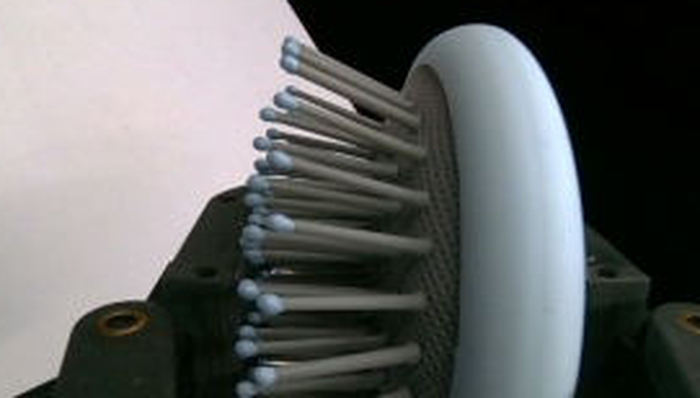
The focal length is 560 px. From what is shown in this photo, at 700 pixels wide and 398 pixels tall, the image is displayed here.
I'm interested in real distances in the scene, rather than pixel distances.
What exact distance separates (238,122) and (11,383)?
0.761ft

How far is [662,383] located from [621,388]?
0.50 inches

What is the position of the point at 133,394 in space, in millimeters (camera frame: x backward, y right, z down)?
(-60, -24, 22)

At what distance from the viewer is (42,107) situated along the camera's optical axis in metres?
0.30

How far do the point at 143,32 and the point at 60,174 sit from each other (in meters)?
0.14

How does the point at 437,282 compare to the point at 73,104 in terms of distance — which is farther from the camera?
the point at 73,104

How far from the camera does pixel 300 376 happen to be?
0.07m

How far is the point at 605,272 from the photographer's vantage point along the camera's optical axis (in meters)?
0.08

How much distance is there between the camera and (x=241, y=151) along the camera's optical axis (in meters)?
0.39

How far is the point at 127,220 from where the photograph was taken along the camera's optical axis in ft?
0.98

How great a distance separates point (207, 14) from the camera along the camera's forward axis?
1.456ft

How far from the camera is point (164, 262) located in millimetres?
301

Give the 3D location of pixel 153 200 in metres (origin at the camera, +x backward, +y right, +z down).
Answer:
(-0.317, -0.111, 0.001)

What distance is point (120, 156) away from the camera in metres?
0.32

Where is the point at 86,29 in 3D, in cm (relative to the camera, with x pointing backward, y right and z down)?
(-34.7, -16.1, -10.3)

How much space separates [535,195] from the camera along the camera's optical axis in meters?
0.07

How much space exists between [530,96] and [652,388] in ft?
0.13

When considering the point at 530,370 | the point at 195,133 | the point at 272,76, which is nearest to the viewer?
the point at 530,370

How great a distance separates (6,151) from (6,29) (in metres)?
0.08

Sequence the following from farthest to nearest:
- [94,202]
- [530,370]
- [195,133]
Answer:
1. [195,133]
2. [94,202]
3. [530,370]

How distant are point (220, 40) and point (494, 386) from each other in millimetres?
419

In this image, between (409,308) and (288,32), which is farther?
(288,32)
